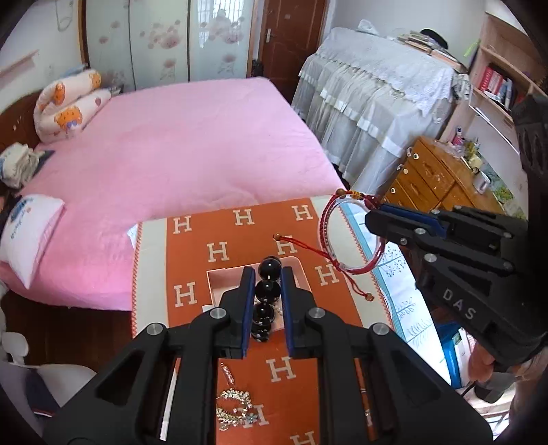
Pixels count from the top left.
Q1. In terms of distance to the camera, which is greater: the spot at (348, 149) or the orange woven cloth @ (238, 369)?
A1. I'd go with the spot at (348, 149).

